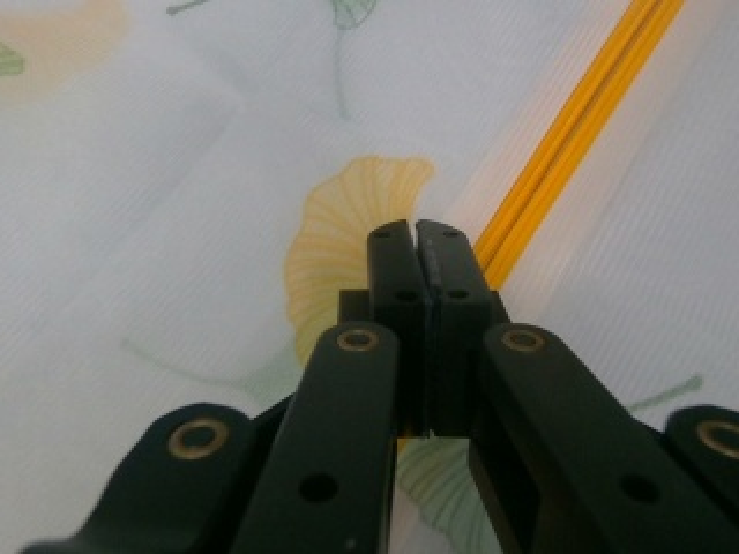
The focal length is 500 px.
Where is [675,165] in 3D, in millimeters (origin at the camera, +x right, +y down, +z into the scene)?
(72, -26, 116)

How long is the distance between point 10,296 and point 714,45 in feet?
0.597

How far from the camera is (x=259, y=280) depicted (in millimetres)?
115

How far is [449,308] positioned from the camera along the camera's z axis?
7.7 cm

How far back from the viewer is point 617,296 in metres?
0.109

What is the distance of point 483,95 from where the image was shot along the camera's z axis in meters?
0.123

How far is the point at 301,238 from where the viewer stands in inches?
4.61

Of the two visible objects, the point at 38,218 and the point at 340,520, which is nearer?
the point at 340,520

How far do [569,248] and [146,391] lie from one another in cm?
9.9

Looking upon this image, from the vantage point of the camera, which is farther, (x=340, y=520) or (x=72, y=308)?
(x=72, y=308)

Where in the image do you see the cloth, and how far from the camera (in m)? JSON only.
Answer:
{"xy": [121, 287], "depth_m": 0.117}

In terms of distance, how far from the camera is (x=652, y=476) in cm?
5.1

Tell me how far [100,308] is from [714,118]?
0.499ft

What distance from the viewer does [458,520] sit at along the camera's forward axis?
3.88 inches

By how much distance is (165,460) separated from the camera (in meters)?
0.058

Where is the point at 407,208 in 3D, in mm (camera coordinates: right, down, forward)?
(9, -16, 117)

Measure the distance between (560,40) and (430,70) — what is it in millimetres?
34
